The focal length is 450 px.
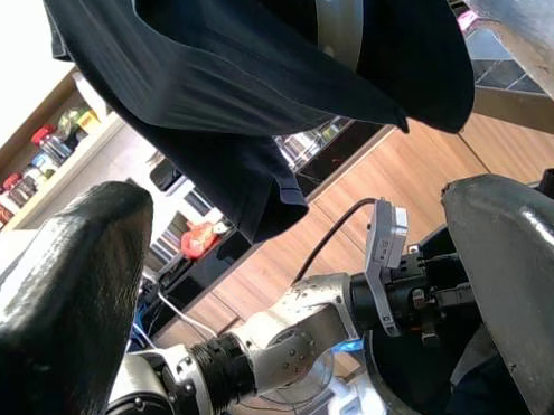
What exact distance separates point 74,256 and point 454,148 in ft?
4.711

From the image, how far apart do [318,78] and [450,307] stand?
194 millimetres

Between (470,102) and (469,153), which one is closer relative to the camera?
(470,102)

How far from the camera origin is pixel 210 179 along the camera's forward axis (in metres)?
0.605

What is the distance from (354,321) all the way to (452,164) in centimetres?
114.7

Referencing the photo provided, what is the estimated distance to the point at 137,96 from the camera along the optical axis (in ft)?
1.675

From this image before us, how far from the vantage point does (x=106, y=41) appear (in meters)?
0.469

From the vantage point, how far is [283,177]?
2.078 feet

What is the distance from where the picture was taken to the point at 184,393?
32.2 cm

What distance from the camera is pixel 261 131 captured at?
52.7 centimetres

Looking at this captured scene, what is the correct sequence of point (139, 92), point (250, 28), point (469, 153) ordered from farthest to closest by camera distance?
1. point (469, 153)
2. point (139, 92)
3. point (250, 28)

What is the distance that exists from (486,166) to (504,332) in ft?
4.695

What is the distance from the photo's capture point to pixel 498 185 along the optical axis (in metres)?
0.082

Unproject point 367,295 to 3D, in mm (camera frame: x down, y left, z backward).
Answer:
(69, -71, -354)

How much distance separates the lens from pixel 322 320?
1.191ft

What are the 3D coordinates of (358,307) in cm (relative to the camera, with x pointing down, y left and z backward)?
(7.9, -6.5, -35.9)

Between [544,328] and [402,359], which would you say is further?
[402,359]

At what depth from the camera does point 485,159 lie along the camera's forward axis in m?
1.320

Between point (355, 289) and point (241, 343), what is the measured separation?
9.9 cm

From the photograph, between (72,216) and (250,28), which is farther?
(250,28)

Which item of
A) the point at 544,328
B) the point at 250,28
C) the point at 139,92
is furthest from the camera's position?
the point at 139,92

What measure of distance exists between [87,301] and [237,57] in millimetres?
298

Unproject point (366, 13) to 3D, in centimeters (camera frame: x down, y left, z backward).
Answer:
(-15.3, -7.0, -34.5)
